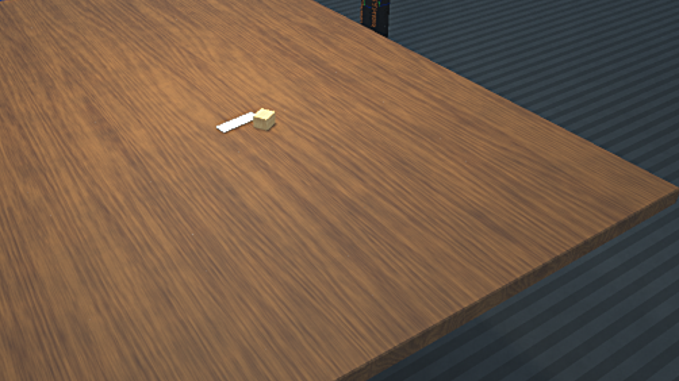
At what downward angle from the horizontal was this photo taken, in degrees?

approx. 36°

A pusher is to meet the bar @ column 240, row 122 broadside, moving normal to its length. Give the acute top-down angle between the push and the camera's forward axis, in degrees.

approx. 44°

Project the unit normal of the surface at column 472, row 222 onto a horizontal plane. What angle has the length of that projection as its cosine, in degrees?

approx. 90°

